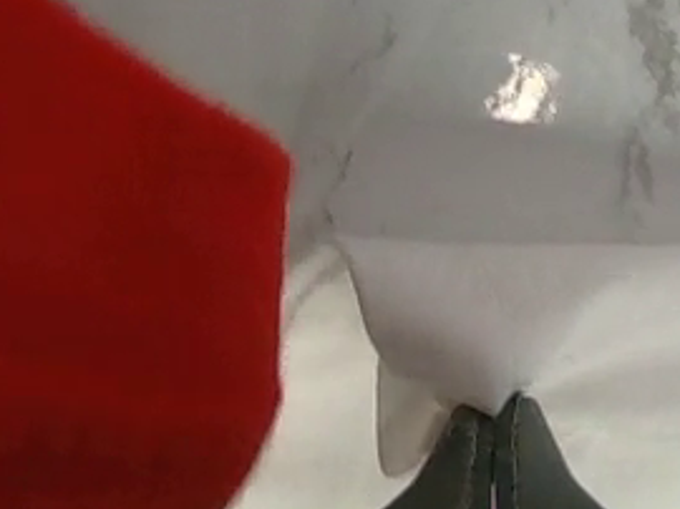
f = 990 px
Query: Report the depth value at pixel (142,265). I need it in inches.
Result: 5.9
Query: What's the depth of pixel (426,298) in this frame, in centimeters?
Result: 16.7
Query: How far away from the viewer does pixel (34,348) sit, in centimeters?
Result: 14.6
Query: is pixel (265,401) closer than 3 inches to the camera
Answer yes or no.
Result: No
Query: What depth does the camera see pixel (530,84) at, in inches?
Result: 6.2
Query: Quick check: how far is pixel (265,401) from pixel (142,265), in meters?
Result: 0.030
